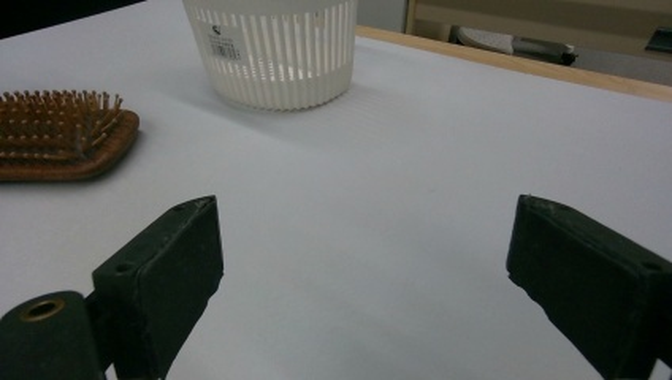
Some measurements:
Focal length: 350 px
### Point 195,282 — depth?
The camera sees point 195,282 at a depth of 7.8 cm.

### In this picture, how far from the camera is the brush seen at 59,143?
In camera coordinates, the brush seen at 59,143 has a depth of 23.7 cm.

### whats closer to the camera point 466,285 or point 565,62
From the camera's viewpoint, the closer of point 466,285 and point 565,62 is point 466,285.

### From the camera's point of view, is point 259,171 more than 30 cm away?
Nope.

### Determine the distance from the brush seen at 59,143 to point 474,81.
The segment joining the brush seen at 59,143 and point 474,81 has a length of 35.9 cm.

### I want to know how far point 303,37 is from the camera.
The z-distance from the camera to point 303,37 is 26.7 cm.

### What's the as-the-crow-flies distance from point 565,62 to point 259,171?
Point 565,62 and point 259,171 sit about 206.2 cm from each other.

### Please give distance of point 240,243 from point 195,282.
The straight-line distance between point 240,243 and point 195,282 is 12.6 cm.

